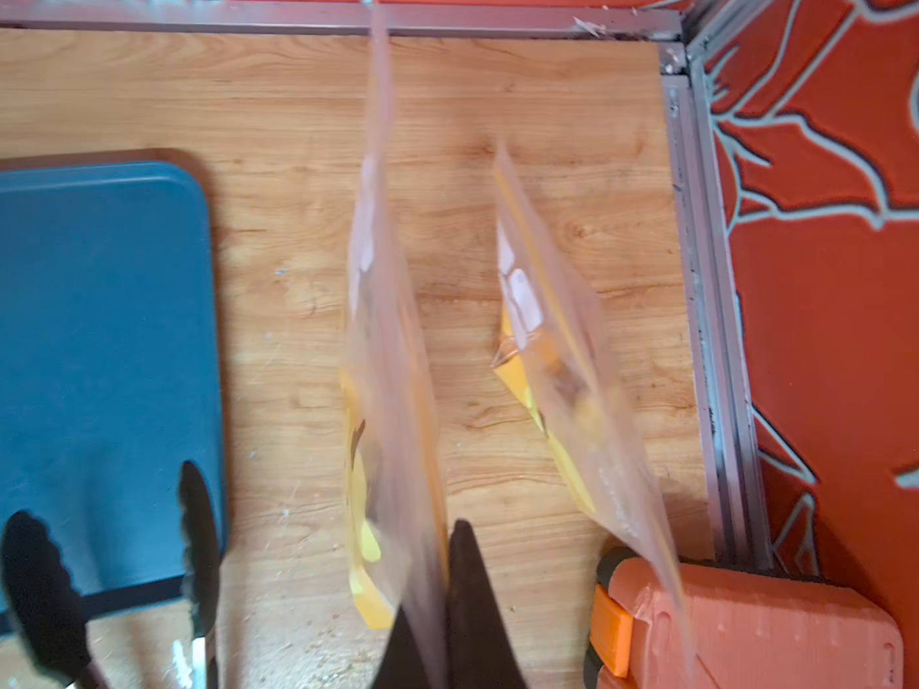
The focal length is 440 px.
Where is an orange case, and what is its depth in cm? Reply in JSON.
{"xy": [793, 641], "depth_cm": 27.4}
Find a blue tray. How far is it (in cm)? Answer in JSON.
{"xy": [46, 405], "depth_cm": 29.1}
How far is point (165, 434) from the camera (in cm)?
29.7
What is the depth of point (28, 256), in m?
0.301
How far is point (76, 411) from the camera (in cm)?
29.3
